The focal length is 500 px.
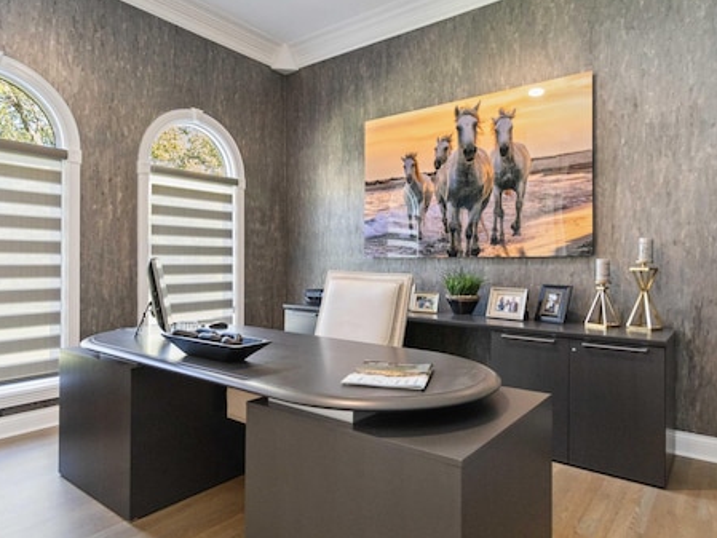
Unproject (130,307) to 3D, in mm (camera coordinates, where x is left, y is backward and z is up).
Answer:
(1723, -3733, -292)

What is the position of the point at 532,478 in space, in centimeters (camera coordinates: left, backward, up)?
(-52, -149, -63)

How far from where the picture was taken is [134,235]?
12.4 feet

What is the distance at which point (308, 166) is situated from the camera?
482cm

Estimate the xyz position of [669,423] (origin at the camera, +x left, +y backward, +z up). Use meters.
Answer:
(-1.64, -2.64, -0.82)

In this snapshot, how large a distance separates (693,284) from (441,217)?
5.52 ft

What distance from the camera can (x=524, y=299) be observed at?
3.37m

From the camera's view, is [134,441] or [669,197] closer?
[134,441]

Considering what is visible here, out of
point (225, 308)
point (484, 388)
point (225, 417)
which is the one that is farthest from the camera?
point (225, 308)

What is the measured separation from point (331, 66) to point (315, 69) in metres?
0.19

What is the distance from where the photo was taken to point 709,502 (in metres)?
2.34

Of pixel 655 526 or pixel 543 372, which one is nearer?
pixel 655 526

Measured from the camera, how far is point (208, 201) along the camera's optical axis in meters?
4.40

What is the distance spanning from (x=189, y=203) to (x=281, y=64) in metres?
1.63

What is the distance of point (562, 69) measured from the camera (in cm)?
338

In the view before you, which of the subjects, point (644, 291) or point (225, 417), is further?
point (644, 291)

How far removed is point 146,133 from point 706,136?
3711 millimetres

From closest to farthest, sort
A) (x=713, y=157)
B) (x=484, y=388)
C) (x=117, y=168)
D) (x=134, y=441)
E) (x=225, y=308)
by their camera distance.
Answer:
(x=484, y=388)
(x=134, y=441)
(x=713, y=157)
(x=117, y=168)
(x=225, y=308)

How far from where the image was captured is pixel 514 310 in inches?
133

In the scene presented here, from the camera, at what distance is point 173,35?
4.05m

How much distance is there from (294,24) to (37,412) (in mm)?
3630

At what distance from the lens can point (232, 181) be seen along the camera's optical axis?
451cm

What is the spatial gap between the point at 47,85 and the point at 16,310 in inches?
58.3
